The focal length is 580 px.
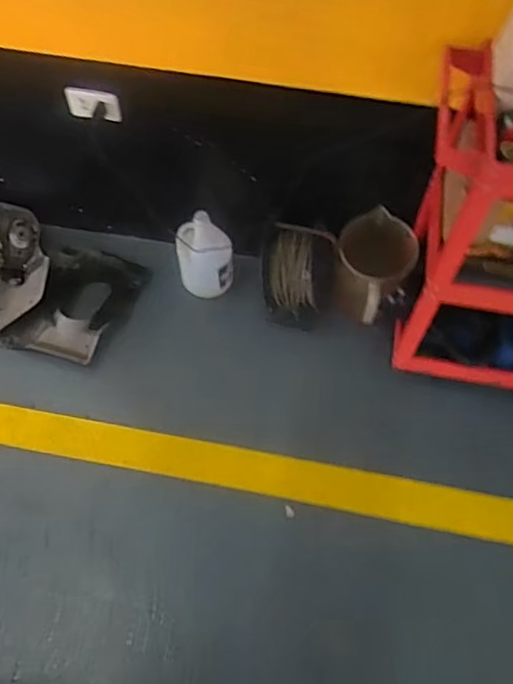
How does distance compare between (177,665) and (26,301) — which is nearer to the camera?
(177,665)

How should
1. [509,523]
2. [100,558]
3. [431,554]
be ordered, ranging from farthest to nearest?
[509,523]
[100,558]
[431,554]

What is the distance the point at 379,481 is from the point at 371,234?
0.615 m

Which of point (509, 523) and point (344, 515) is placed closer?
point (344, 515)

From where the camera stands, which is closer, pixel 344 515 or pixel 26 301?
pixel 344 515

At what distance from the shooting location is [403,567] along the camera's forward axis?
3.960ft

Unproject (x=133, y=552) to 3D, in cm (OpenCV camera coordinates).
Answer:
(-28.2, 48.1, 132.2)

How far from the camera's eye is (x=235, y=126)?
1.415 metres

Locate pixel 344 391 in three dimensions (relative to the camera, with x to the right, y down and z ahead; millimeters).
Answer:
(236, 133, 1552)

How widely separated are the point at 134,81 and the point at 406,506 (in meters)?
1.254

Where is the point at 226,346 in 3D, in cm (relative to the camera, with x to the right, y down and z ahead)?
(-8.4, 1.3, 161.1)

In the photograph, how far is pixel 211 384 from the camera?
1.622m

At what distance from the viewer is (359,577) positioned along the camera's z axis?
1224 mm

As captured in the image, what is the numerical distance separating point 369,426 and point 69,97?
110.2cm

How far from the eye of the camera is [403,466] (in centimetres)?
160.7

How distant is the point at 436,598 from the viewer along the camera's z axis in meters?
1.153

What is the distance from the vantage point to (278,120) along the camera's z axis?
4.272 ft

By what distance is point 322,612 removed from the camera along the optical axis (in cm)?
121.6

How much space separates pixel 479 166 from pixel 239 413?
0.938 metres

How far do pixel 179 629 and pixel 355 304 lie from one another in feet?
2.804

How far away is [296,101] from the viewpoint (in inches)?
49.24

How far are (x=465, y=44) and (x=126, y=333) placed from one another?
3.535ft

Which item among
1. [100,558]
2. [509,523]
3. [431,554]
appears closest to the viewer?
[431,554]
